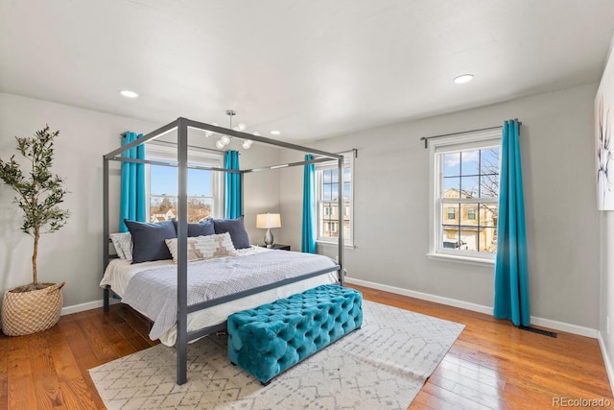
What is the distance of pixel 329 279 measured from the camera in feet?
10.9

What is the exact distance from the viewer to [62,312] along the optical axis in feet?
10.8

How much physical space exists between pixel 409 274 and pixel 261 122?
289cm

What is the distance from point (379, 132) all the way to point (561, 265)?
8.57 ft

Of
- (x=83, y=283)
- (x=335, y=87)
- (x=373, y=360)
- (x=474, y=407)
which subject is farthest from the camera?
(x=83, y=283)

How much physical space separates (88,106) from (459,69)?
383cm

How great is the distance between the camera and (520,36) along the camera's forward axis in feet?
6.55

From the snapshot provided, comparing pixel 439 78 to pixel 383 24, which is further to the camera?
pixel 439 78

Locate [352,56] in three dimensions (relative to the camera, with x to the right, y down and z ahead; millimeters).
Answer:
(349, -1139, 2258)

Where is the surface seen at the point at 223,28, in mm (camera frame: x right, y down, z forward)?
(-543, -1143, 1908)

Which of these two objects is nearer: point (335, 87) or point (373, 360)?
point (373, 360)

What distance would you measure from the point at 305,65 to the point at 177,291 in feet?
6.54

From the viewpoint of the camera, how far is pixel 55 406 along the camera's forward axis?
6.00ft

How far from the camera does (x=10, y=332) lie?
2.77m

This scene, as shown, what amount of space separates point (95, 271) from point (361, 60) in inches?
147

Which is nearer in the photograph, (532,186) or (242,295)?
(242,295)

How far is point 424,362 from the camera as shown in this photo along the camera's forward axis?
2340 mm

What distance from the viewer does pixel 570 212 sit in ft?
9.44

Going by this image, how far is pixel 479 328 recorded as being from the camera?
9.80 ft

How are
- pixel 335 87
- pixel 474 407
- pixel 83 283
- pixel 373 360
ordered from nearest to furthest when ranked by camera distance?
pixel 474 407, pixel 373 360, pixel 335 87, pixel 83 283

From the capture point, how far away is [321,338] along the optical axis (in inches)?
96.2

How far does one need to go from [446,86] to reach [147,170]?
12.2 ft

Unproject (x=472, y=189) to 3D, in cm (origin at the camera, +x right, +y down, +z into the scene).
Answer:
(204, -19, 363)
